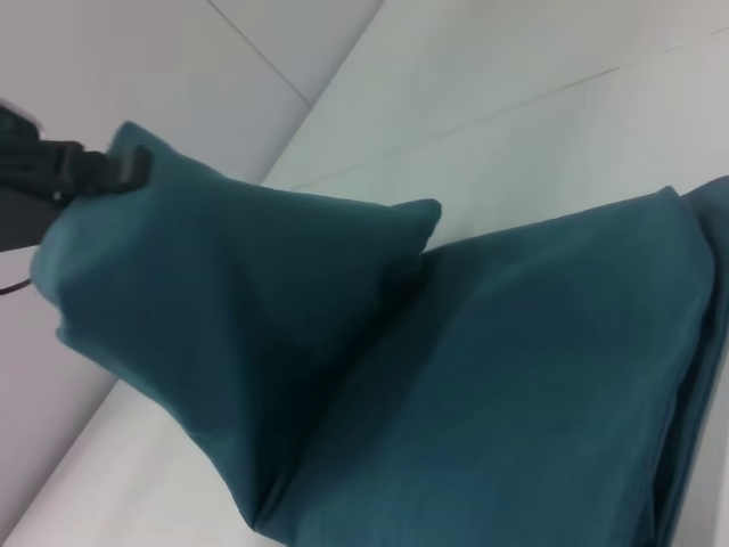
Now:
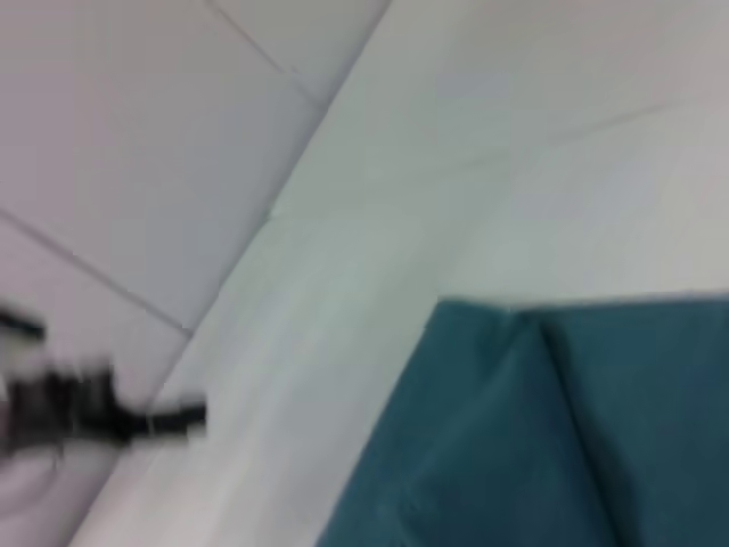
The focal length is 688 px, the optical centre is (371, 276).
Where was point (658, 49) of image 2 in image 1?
[618, 20]
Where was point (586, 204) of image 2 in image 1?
[544, 152]
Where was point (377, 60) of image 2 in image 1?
[364, 58]
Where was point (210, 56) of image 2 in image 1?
[203, 43]
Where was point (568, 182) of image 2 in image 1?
[530, 136]
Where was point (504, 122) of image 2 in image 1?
[476, 95]
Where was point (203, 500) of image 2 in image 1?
[169, 447]
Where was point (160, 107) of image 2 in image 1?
[151, 88]
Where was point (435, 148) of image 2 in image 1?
[412, 124]
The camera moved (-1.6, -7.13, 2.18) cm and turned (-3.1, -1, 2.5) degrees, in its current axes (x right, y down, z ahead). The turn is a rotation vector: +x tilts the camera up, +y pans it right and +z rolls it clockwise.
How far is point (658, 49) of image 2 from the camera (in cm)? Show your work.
In image 1: (618, 20)
Lens distortion: small
With the camera's turn undone = (618, 20) rotated by (3.1, 1, -2.5) degrees = (625, -36)
Shift in y = -36 - 49 = -85 px
Pixels from centre = -36 - 276 = -312 px
Depth = (focal length * move down - pixels from centre * move ahead) / shift = (688 * (-7.13) - (-312) * 2.18) / (-85) = (-4905.44 - (-680.16)) / (-85) = -4225.28 / (-85) = 49.7 cm
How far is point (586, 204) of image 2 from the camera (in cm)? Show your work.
In image 1: (544, 152)
Lens distortion: small
With the camera's turn undone = (544, 152) rotated by (3.1, 1, -2.5) degrees = (552, 105)
Shift in y = 105 - 204 = -99 px
Pixels from centre = 105 - 276 = -171 px
Depth = (focal length * move down - pixels from centre * move ahead) / shift = (688 * (-7.13) - (-171) * 2.18) / (-99) = (-4905.44 - (-372.78)) / (-99) = -4532.66 / (-99) = 45.8 cm
